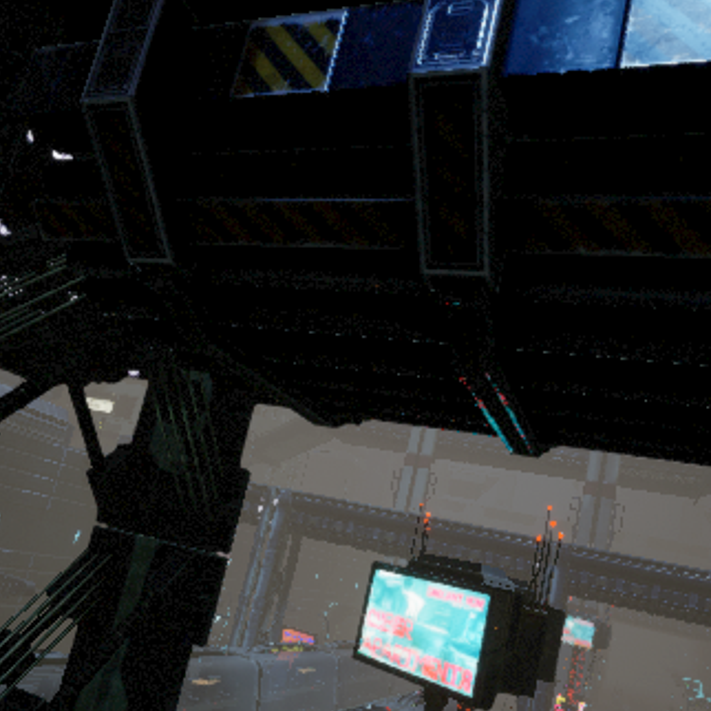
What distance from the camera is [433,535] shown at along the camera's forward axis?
104 feet

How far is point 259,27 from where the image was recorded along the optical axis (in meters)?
2.74

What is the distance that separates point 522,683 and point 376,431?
171 ft

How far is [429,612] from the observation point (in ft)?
32.2

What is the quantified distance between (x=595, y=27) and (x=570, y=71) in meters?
0.15

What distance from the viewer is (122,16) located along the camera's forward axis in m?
2.86

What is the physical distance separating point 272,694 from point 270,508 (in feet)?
32.4

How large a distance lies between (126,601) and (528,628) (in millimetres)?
6227

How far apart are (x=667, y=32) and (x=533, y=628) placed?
346 inches

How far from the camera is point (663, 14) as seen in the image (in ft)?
7.07

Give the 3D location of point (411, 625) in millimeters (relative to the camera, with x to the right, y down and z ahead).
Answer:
(801, 3963, 9980)

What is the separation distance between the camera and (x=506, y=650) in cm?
872

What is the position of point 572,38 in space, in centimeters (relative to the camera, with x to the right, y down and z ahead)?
(64, -93, 223)

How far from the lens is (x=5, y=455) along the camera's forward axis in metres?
35.1

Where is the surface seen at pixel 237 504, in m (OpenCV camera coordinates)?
(-0.88, 1.12, 5.10)

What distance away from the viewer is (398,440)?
6055 cm

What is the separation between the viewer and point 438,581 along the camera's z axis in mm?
9885

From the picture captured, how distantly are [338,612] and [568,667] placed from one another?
105 feet
